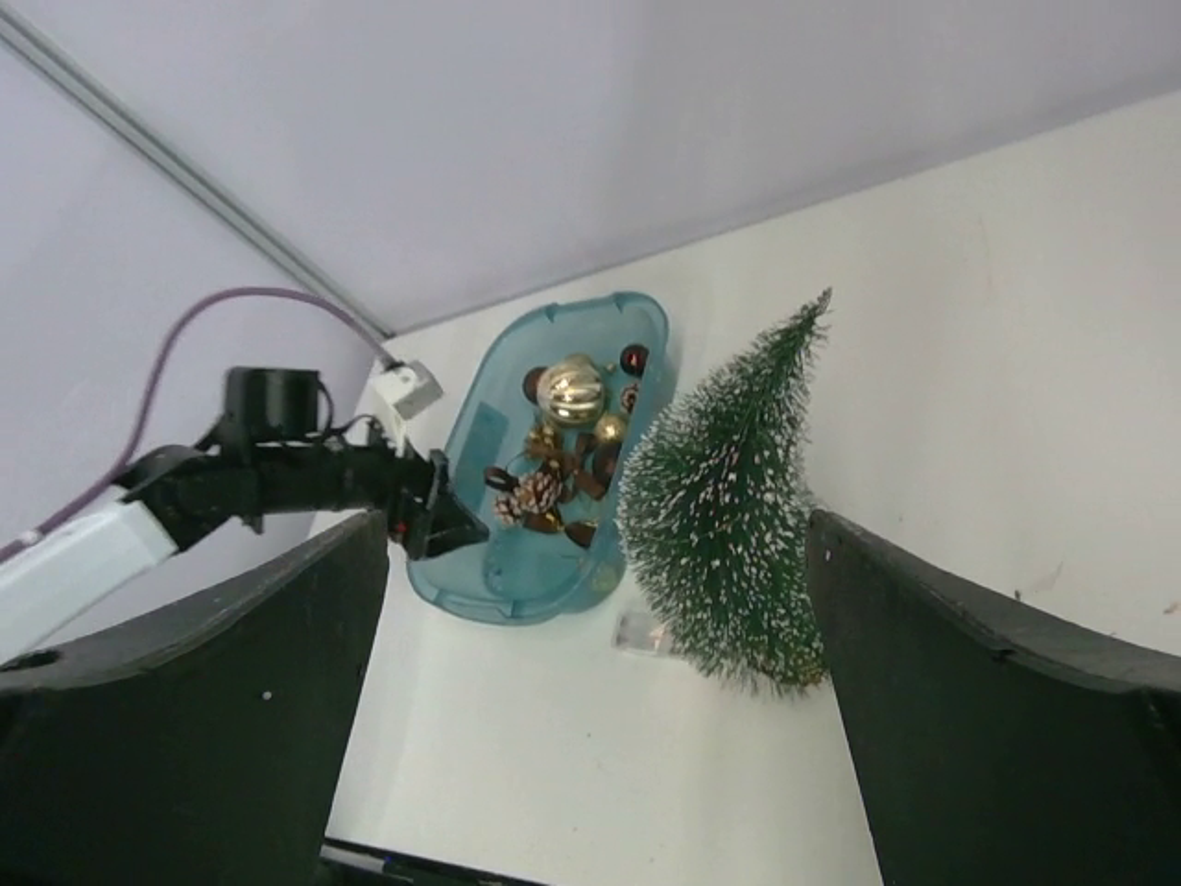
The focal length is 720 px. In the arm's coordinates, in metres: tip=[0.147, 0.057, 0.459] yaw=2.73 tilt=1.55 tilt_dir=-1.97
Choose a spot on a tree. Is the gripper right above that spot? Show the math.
Tree: pixel (715, 502)
Going straight down, the gripper lands at: (972, 842)
Error right in the image ≈ -0.018 m
Error up in the image ≈ 0.079 m
Image right, in the arm's axes = (cos(yaw), sin(yaw)) = (cos(2.73), sin(2.73)) = (-0.916, 0.400)
Image up, in the arm's axes = (-sin(yaw), cos(yaw)) = (-0.400, -0.916)
Move = error right × image right + error up × image up = -0.018 × (-0.916, 0.400) + 0.079 × (-0.400, -0.916) = (-0.015, -0.080) m
Target = tip + move = (0.147, 0.057) + (-0.015, -0.080) = (0.132, -0.023) m
Distance to move = √((-0.015)² + (-0.080)²) = 0.081 m
Lined up (within 0.02 m)? 0.081 ≥ 0.02, so no
